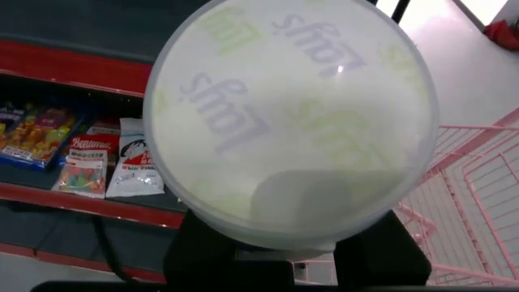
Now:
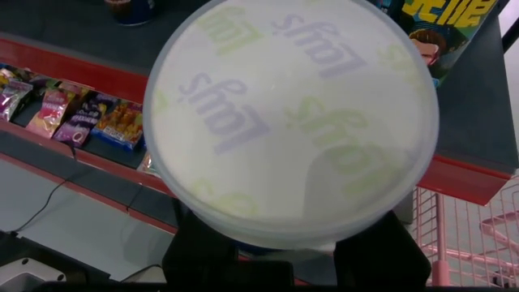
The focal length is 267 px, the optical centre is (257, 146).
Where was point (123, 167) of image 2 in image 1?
[33, 189]
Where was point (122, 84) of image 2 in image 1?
[40, 63]
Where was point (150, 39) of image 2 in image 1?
[72, 23]
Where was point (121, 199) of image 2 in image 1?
[25, 242]
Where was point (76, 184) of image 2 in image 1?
out of view
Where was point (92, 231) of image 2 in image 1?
out of view
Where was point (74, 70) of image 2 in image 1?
out of view
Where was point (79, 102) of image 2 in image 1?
out of view
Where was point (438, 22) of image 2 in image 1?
out of view
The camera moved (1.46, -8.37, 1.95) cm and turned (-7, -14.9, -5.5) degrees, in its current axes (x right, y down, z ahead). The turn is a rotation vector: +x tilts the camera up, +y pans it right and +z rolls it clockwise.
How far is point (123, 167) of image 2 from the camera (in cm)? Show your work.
In image 1: (33, 189)
Lens distortion: small
With the camera's turn undone = (33, 189) rotated by (7, 14.9, 5.5) degrees = (132, 137)
Shift in y = 137 − 167 = -30 px
Pixels from centre = 137 − 146 = -9 px
Depth = (focal length × move down − pixels from centre × move ahead) / shift = (267 × (-8.37) − (-9) × 1.95) / (-30) = (-2234.79 − (-17.55)) / (-30) = -2217.24 / (-30) = 73.9 cm
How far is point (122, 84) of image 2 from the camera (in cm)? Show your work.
In image 1: (40, 63)
Lens distortion: small
With the camera's turn undone = (40, 63) rotated by (7, 14.9, 5.5) degrees = (139, 26)
Shift in y = 26 − 84 = -58 px
Pixels from centre = 26 − 146 = -120 px
Depth = (focal length × move down − pixels from centre × move ahead) / shift = (267 × (-8.37) − (-120) × 1.95) / (-58) = (-2234.79 − (-234)) / (-58) = -2000.79 / (-58) = 34.5 cm
